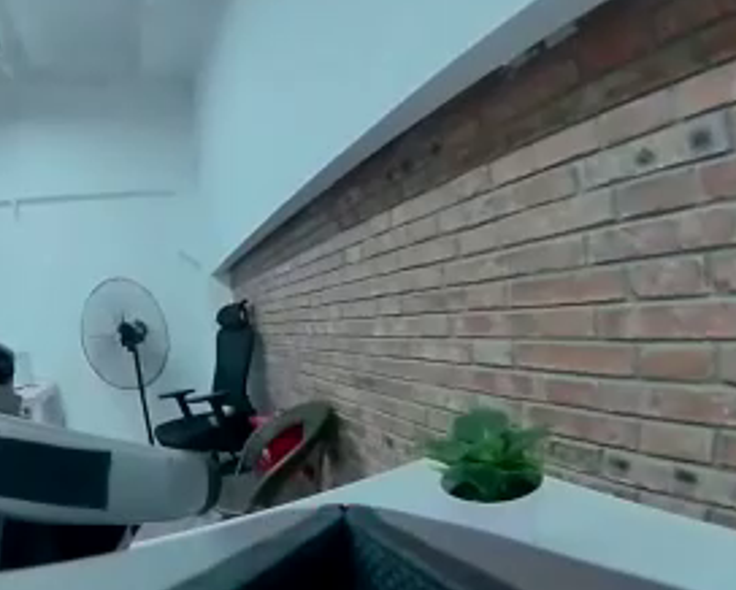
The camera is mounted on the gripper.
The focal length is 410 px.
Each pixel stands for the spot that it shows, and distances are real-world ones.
As the crow flies, point (17, 331) to point (523, 504) is 3405 mm.
In camera coordinates, point (526, 142) has a depth of 706 mm.
Point (155, 106) lies at a distance from point (526, 142) of about 3326 mm.
Depth comparison of point (447, 420) and point (17, 331): the farther is point (17, 331).
Between point (523, 504) and point (677, 472), the one that lies farther from the camera is point (677, 472).
As for point (155, 106) and point (558, 353), the farther away is point (155, 106).
The distance from point (558, 353) to point (677, 472) is 276 mm.
